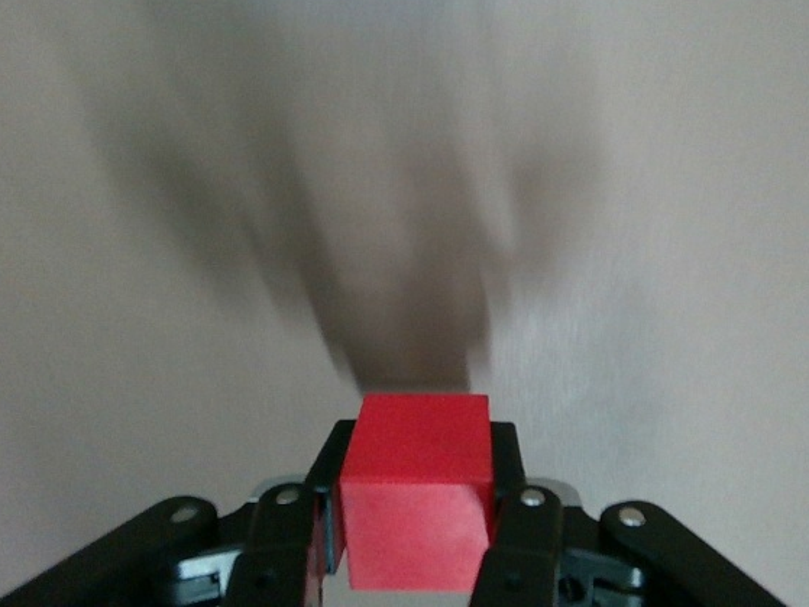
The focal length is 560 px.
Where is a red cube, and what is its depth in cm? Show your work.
Pixel: (418, 472)
Edge pixels: (340, 493), (492, 493)
Size in the image = 492 − 340 = 152 px
Real size ≈ 3.5 cm
Distance from the camera = focal length × real size / size in the image = 560 × 3.5 / 152 = 12.9 cm
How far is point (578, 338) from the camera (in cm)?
18.1
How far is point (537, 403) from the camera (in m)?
0.191
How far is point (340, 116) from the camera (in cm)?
15.8
